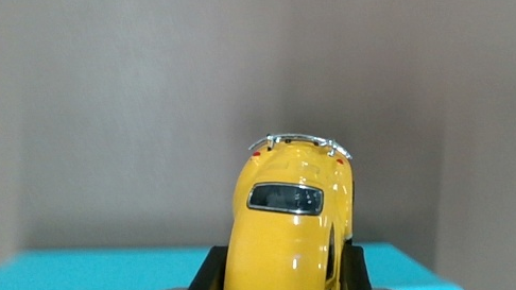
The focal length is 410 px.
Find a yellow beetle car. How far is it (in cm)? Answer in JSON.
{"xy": [292, 202], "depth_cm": 14.4}
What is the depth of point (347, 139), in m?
0.34
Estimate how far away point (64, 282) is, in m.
0.25
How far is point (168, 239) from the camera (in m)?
0.32
